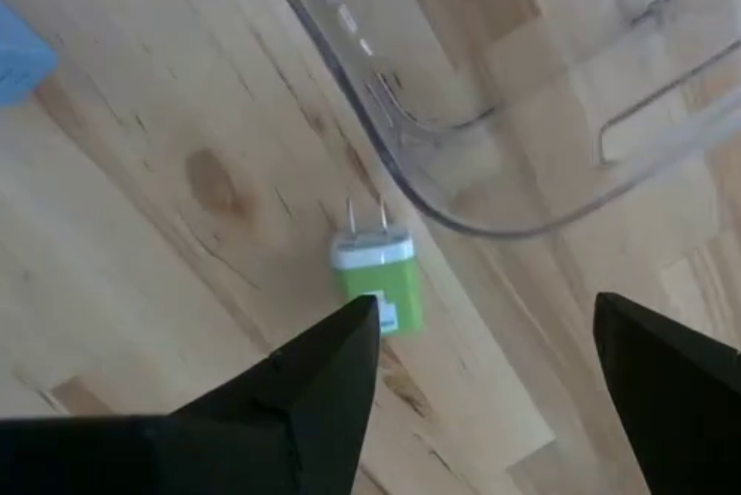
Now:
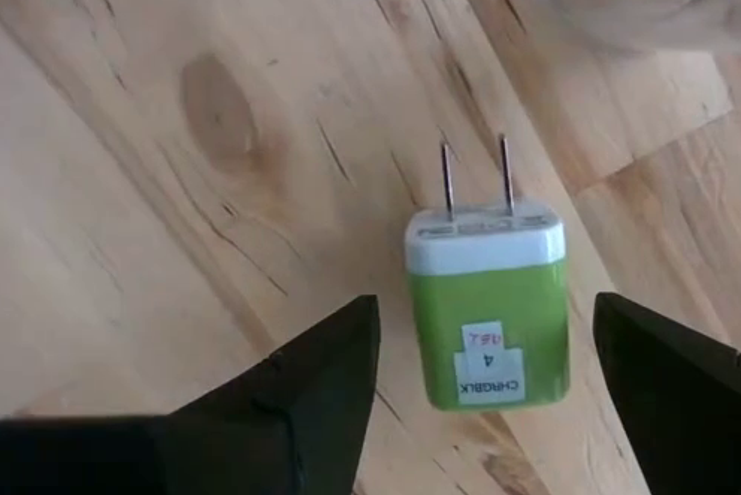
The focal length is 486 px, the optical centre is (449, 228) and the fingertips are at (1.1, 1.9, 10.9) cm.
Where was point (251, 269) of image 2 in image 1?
[235, 275]
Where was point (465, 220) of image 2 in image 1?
[362, 238]
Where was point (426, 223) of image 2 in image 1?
[341, 241]
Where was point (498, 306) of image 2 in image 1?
[381, 283]
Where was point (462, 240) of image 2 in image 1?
[361, 249]
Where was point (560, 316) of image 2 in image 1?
[414, 286]
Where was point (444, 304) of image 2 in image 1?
[352, 283]
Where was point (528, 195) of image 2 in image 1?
[395, 221]
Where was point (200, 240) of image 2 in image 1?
[200, 258]
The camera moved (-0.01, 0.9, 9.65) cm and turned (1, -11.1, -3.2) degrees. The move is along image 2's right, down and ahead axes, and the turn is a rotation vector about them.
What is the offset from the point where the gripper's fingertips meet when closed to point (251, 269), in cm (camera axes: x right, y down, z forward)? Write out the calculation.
In image 1: (235, 275)
Lens distortion: small
Without the rotation = (235, 275) rotated by (-1, 11.1, 3.2) degrees = (337, 272)
Shift in x = 337 − 251 = 86 px
Pixels from centre = 337 − 449 = -112 px
Depth = (focal length × move right − pixels from centre × move ahead) ÷ shift = (486 × (-0.01) − (-112) × 9.65) ÷ 86 = (-4.86 − (-1080.8)) ÷ 86 = 1075.94 ÷ 86 = 12.5 cm
Right of the camera = (x − centre x) × depth ÷ focal length = (251 − 449) × 12.5 ÷ 486 = -5.1 cm
Down from the camera = (y − centre y) × depth ÷ focal length = (269 − 228) × 12.5 ÷ 486 = 1.1 cm
From the fingertips = (right, down, depth) − fingertips = (-5.1, 1.1, 12.5) − (1.1, 1.9, 10.9) = (-6.2, -0.8, 1.6) cm
Between the fingers? no
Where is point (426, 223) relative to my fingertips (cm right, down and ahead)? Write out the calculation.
In image 1: (341, 241)
Lens distortion: small
Without the rotation = (341, 241) rotated by (-1, 11.1, 3.2) degrees = (436, 246)
Shift in y = 246 − 223 = 23 px
Pixels from centre = 246 − 228 = 18 px
Depth = (focal length × move down − pixels from centre × move ahead) ÷ shift = (486 × 0.9 − 18 × 9.65) ÷ 23 = (437.4 − 173.7) ÷ 23 = 263.7 ÷ 23 = 11.5 cm
Right of the camera = (x − centre x) × depth ÷ focal length = (426 − 449) × 11.5 ÷ 486 = -0.5 cm
Down from the camera = (y − centre y) × depth ÷ focal length = (223 − 228) × 11.5 ÷ 486 = -0.1 cm
From the fingertips = (right, down, depth) − fingertips = (-0.5, -0.1, 11.5) − (1.1, 1.9, 10.9) = (-1.6, -2.0, 0.6) cm
Between the fingers? maybe
